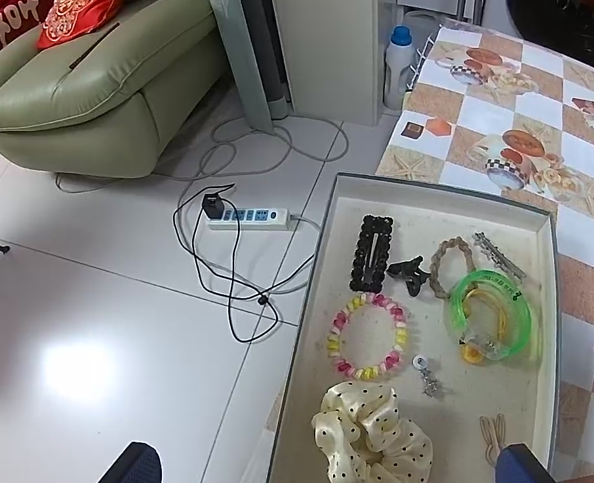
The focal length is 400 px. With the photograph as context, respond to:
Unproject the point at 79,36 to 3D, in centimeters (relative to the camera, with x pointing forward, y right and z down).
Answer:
(98.1, -64.7, -65.3)

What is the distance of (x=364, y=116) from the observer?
47.74 inches

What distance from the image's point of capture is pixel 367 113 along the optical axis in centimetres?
119.1

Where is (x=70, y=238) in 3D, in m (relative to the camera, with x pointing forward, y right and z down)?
(1.196, -0.748, -0.046)

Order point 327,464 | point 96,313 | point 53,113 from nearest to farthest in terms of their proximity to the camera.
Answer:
point 327,464 → point 53,113 → point 96,313

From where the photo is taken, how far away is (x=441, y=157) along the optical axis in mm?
418

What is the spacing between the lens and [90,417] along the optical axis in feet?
2.919

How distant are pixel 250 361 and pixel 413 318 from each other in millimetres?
655

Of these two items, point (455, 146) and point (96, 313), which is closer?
point (455, 146)

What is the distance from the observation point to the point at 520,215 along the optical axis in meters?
0.348

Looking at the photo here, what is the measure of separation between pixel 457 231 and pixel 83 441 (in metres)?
1.014

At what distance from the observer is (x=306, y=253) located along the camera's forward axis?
3.380 feet

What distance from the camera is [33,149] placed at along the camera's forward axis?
42.07 inches

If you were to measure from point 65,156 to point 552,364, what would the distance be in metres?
1.238

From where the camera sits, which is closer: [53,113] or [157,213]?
[53,113]

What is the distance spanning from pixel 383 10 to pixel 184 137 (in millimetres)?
748

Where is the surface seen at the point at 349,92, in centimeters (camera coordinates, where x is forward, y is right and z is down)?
(114.2, 14.4, -45.0)

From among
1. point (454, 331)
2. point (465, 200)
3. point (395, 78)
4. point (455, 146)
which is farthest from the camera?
point (395, 78)

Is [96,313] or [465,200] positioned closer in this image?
[465,200]

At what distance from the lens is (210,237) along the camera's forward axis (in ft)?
3.585

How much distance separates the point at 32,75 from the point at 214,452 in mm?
1159

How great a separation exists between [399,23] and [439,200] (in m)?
1.051

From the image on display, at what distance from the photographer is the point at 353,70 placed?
1.068 metres
